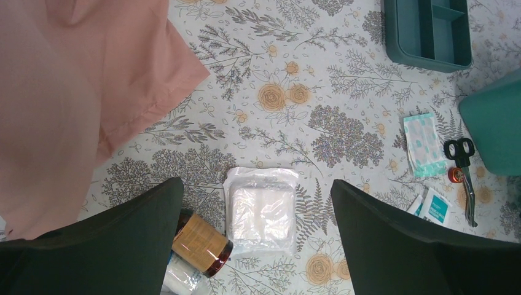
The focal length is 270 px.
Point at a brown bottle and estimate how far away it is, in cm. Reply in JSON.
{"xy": [203, 247], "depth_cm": 26.9}
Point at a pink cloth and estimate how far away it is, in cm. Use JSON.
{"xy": [102, 67], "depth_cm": 28.3}
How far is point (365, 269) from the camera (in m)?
0.102
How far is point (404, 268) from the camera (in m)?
0.075
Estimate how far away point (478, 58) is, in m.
0.488
